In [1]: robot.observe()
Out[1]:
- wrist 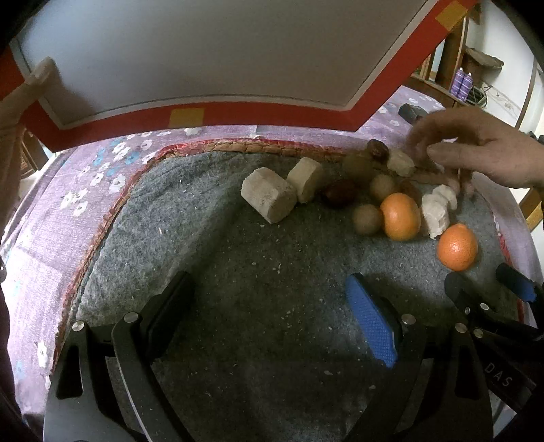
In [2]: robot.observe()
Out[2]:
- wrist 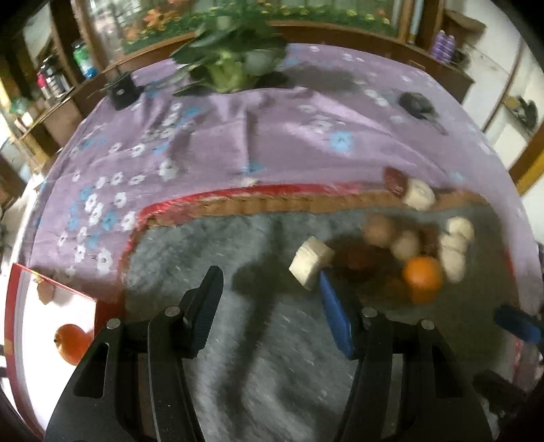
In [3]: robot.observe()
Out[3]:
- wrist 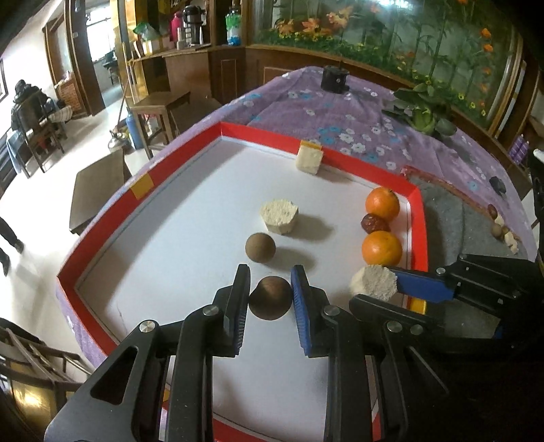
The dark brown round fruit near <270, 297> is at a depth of 0.105 metres.
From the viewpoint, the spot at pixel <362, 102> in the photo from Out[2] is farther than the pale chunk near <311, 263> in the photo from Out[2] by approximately 0.125 metres.
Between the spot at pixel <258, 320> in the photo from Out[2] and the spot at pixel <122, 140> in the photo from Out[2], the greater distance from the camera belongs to the spot at pixel <122, 140> in the photo from Out[2].
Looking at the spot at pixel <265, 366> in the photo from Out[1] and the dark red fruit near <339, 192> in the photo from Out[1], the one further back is the dark red fruit near <339, 192> in the photo from Out[1].
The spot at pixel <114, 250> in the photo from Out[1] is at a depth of 0.121 metres.
